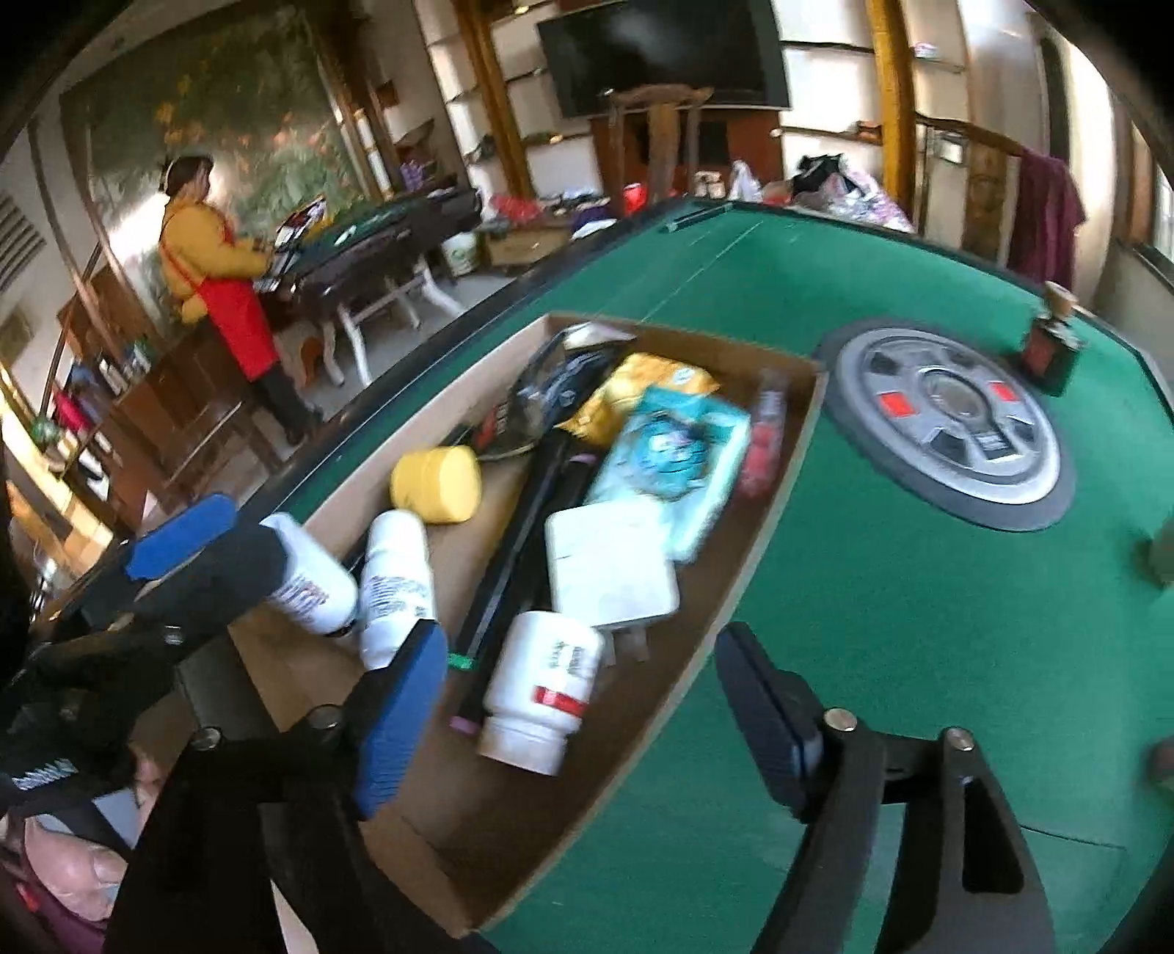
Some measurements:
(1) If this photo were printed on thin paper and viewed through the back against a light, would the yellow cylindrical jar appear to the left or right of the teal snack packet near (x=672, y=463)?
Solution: right
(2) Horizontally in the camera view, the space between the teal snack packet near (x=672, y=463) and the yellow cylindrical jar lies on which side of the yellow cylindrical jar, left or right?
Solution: right
